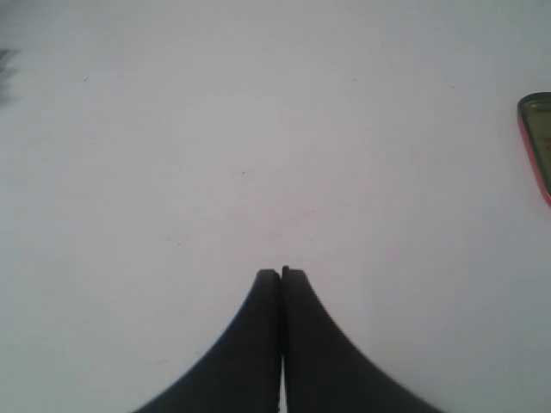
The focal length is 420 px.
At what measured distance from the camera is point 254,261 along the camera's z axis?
26.7 cm

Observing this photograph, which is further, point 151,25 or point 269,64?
point 151,25

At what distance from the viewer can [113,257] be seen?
280 mm

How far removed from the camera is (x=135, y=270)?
10.66 inches

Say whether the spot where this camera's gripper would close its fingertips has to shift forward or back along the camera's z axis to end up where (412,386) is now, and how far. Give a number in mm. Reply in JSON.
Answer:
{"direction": "forward", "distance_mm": 88}

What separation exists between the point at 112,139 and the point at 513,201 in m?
0.317

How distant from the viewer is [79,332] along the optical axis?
24.4cm

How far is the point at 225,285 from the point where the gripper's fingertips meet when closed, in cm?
14.3

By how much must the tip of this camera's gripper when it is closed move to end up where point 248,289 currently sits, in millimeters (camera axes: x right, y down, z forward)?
(-17, 29, 134)

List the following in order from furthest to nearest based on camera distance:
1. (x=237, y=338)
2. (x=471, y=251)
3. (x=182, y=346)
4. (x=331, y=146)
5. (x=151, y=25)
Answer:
(x=151, y=25) > (x=331, y=146) > (x=471, y=251) > (x=182, y=346) > (x=237, y=338)

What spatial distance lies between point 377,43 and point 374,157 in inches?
7.32

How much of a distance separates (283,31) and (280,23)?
22mm

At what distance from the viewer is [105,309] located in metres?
0.253

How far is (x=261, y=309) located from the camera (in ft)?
0.302

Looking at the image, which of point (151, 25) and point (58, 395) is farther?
point (151, 25)

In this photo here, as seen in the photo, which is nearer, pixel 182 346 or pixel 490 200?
pixel 182 346

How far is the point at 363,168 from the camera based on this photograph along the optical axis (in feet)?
1.046

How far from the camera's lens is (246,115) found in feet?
1.251

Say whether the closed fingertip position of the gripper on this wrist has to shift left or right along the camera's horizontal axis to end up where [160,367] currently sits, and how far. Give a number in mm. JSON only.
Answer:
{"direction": "left", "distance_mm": 61}

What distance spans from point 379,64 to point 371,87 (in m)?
0.044

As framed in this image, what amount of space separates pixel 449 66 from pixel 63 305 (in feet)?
1.249

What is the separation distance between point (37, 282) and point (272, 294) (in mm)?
231

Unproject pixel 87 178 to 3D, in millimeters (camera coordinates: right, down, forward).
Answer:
(-147, -7, 338)

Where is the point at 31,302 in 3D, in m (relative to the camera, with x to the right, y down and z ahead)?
(-0.148, 0.070, 0.261)

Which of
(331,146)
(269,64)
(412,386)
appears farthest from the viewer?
(269,64)

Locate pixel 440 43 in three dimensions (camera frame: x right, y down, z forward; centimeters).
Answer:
(17.2, -14.9, 44.2)

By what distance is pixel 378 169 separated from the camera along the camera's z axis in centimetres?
31.6
